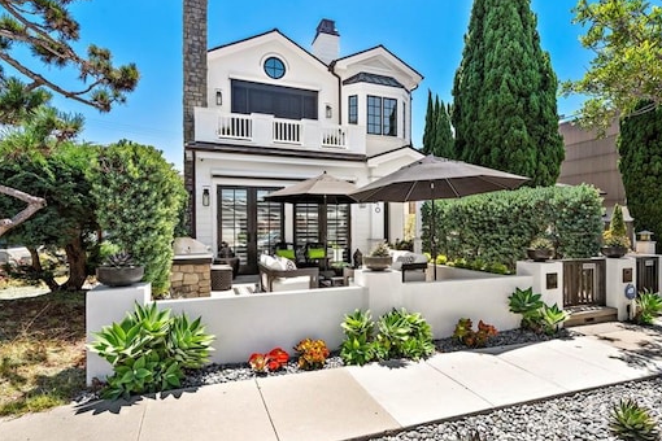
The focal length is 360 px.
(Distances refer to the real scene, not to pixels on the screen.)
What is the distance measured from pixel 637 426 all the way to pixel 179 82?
47.6ft

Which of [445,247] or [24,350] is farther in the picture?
[445,247]

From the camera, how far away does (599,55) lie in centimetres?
773

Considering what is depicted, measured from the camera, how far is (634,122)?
12.9 metres

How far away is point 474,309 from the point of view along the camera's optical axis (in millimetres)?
6423

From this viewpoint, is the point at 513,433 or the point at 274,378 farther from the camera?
the point at 274,378

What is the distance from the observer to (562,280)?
6.96 metres

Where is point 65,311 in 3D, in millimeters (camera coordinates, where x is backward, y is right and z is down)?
(-7391, -5231, 1822)

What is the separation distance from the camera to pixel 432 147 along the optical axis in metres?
22.6

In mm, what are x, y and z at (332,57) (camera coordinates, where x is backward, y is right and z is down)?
(-16708, 125, -7354)

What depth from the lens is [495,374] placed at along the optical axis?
15.5ft

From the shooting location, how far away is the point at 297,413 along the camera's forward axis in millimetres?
3812

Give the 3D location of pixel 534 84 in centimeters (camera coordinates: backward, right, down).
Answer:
(-1114, 634, -421)

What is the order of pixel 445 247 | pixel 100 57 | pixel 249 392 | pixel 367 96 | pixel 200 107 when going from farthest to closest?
pixel 367 96
pixel 200 107
pixel 445 247
pixel 100 57
pixel 249 392

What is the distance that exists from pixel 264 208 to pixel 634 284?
400 inches

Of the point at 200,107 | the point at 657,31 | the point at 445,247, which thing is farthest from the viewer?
the point at 200,107

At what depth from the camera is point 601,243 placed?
7682 mm

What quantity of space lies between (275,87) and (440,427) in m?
13.3

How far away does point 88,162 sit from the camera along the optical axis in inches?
230

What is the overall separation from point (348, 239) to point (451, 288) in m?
7.30

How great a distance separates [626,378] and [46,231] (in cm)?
936

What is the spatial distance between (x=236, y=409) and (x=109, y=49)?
546 centimetres

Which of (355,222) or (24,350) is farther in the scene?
(355,222)
